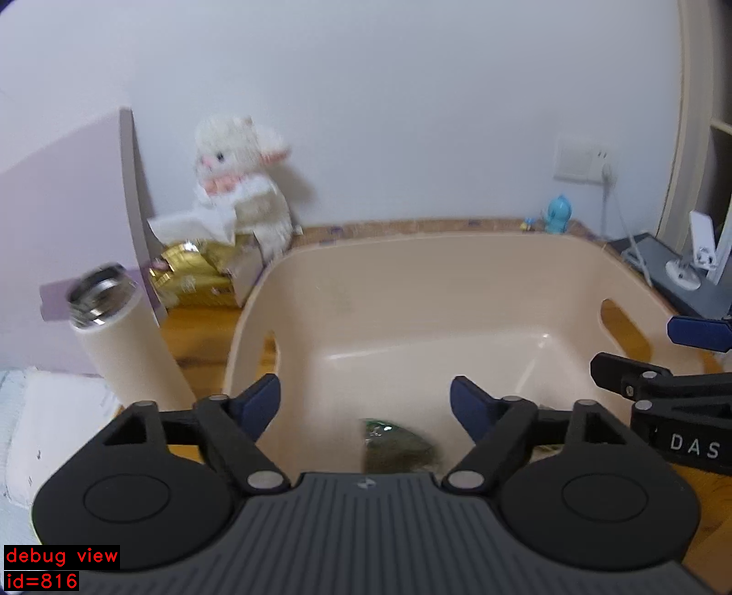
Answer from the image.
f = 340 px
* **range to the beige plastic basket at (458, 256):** 11.0 in
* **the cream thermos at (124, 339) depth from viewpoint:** 7.1 in
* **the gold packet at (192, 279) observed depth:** 14.8 in
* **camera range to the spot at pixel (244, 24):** 14.5 in
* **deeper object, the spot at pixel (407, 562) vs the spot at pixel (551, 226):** the spot at pixel (551, 226)
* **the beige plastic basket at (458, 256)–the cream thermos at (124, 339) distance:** 10.3 in
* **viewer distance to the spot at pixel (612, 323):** 13.2 in
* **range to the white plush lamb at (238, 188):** 16.3 in
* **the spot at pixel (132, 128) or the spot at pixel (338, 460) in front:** the spot at pixel (338, 460)
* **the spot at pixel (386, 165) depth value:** 20.8 in
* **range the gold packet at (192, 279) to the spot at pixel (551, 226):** 22.2 in
